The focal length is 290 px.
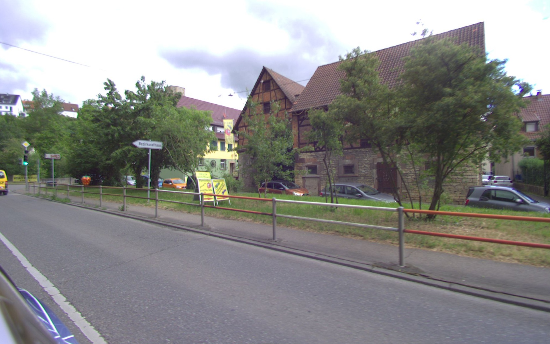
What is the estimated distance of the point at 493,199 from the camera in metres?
10.5

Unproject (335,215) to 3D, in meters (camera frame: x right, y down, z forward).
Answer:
(1.92, 1.28, 8.51)

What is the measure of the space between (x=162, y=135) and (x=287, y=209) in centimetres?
990

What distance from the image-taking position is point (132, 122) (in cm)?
1822

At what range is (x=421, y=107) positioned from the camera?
265 inches

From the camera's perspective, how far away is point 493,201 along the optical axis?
10.4m

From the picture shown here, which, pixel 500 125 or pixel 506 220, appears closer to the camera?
pixel 500 125

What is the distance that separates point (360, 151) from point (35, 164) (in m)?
49.8

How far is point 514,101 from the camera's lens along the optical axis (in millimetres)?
5719

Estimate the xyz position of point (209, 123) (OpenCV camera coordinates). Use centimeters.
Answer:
(-350, -265, 1638)

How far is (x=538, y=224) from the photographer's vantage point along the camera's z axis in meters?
6.74

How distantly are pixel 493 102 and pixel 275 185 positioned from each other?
14.2m

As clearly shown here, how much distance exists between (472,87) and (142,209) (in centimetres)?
1092

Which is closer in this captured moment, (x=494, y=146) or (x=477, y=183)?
(x=494, y=146)

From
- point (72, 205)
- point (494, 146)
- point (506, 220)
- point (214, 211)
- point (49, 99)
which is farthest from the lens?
point (49, 99)

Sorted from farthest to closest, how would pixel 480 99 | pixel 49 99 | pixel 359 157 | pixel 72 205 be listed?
pixel 49 99 > pixel 359 157 > pixel 72 205 > pixel 480 99

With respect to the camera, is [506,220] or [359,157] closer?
[506,220]

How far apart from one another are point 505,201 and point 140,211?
1320cm

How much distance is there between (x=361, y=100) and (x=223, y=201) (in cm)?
716

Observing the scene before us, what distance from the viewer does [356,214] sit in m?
8.53

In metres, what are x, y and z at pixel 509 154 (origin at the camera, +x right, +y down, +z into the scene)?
(5.17, -0.35, 6.20)

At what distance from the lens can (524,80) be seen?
5.09m

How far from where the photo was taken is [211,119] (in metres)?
16.5
